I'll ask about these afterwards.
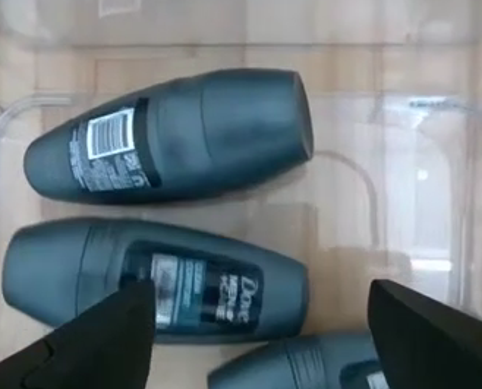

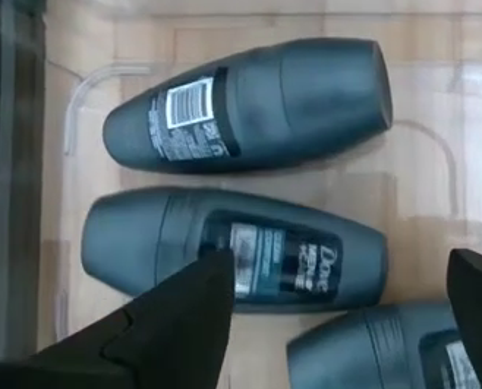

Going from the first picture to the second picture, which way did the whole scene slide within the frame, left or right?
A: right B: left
A
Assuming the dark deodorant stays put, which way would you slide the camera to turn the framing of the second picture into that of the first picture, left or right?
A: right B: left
A
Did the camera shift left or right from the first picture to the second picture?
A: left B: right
A
